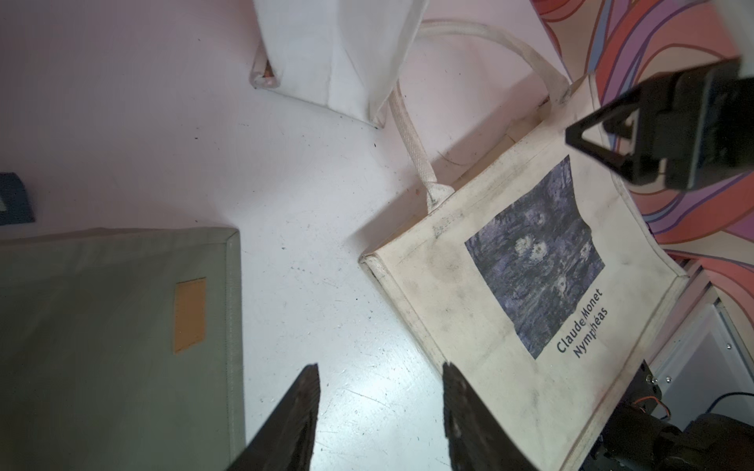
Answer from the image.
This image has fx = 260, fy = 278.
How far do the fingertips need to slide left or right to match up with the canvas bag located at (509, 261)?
Right: 154 mm.
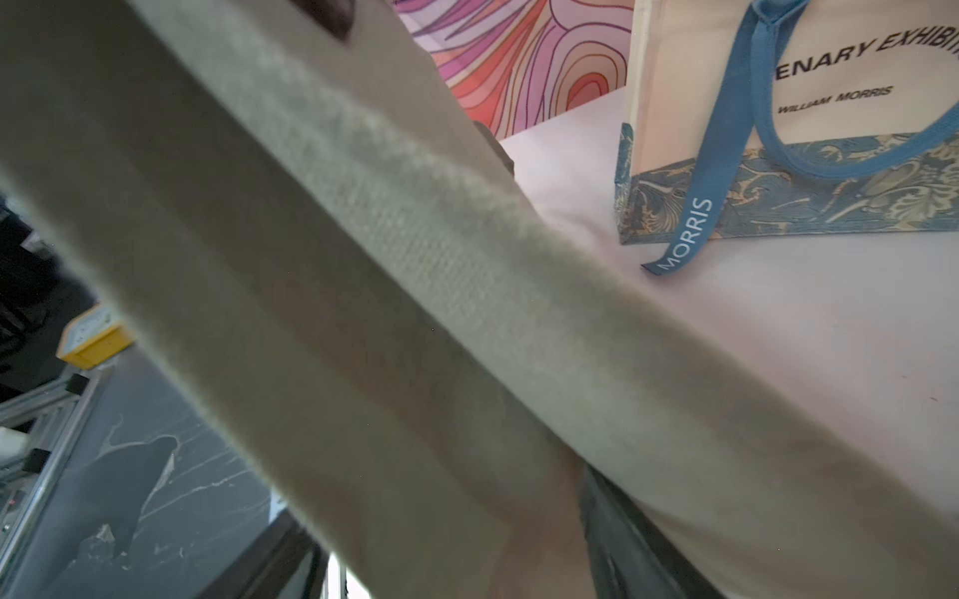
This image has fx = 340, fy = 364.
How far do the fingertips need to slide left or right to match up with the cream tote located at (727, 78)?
Right: 233 mm.
